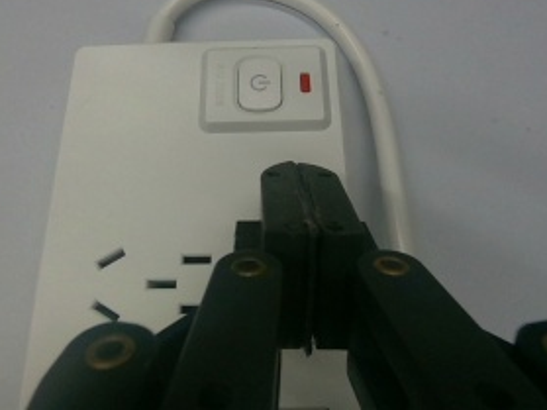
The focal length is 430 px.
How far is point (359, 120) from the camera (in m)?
0.154
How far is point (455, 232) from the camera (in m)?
0.140
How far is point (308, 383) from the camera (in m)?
0.091
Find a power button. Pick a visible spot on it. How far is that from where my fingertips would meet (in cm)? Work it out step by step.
Where the fingertips would meet: at (291, 199), depth ~ 11.2 cm
Power button: at (259, 69), depth ~ 13.1 cm
Forward = object depth - fingertip depth = 13.1 - 11.2 = 1.9 cm
Right of the fingertips ~ -0.8 cm
Down from the fingertips ~ -3.9 cm
Straight-line distance = sqrt(forward**2 + right**2 + down**2) = sqrt(1.9**2 + (-0.8)**2 + (-3.9)**2) = 4.4 cm
